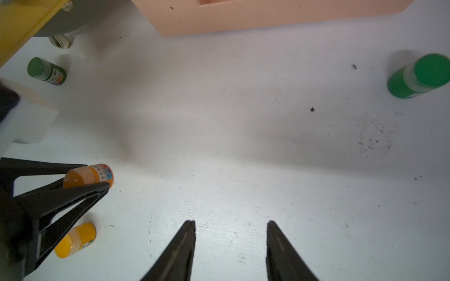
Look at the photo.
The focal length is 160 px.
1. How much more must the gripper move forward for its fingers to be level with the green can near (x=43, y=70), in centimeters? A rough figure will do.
~22 cm
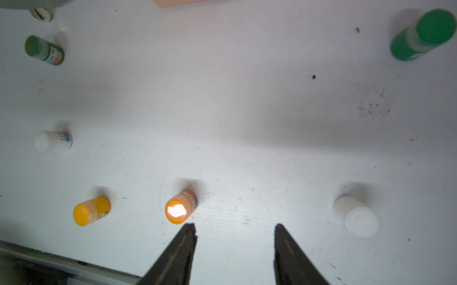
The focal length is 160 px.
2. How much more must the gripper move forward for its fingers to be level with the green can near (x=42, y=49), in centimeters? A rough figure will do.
~23 cm
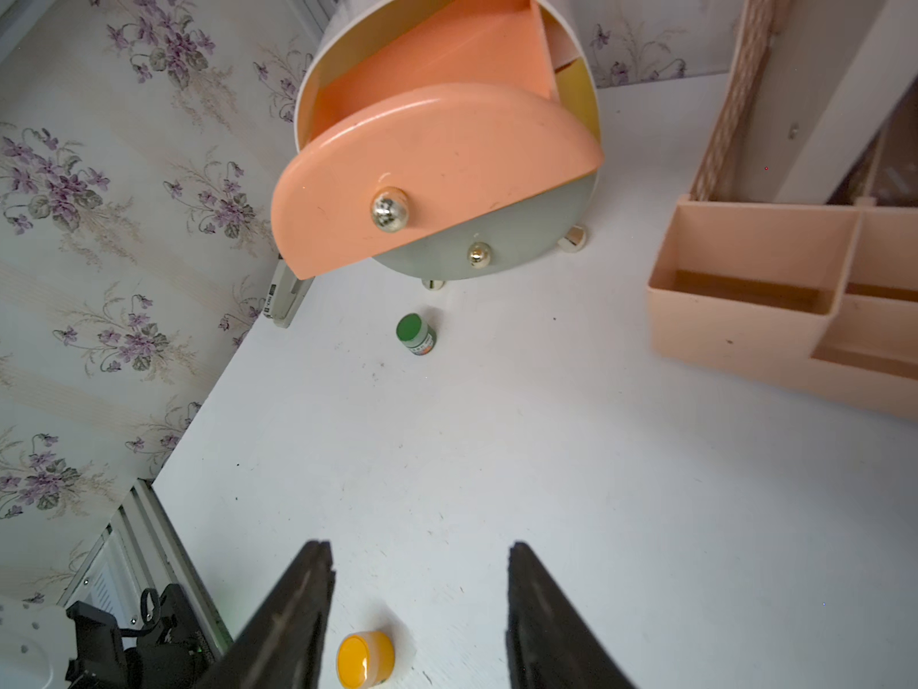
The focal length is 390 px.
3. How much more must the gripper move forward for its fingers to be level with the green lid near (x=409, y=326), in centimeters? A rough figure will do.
~31 cm
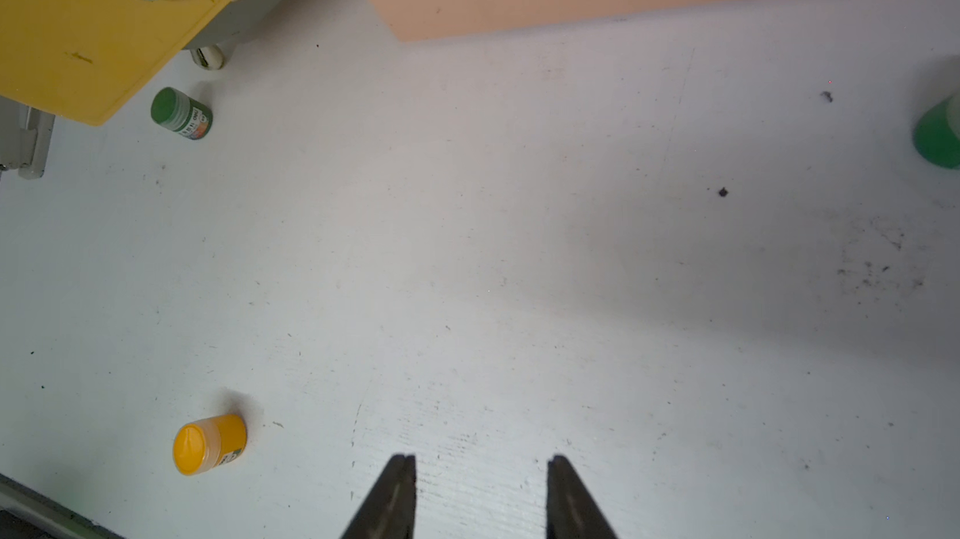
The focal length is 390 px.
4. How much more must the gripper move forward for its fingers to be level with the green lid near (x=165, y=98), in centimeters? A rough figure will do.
~30 cm
